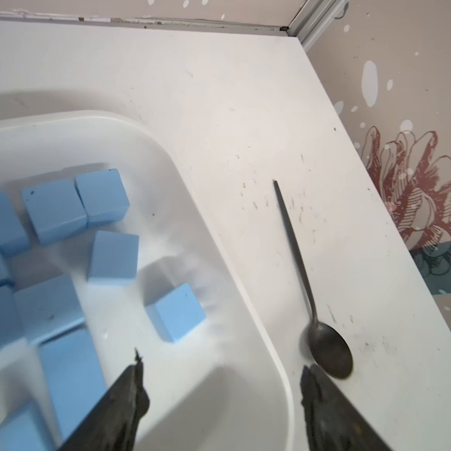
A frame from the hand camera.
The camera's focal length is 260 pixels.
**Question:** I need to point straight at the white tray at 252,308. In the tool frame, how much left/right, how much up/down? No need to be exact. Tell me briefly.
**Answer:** Shift 22 mm right and 39 mm down.

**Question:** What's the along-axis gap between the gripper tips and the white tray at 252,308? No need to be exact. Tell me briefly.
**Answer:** 75 mm along the approach axis.

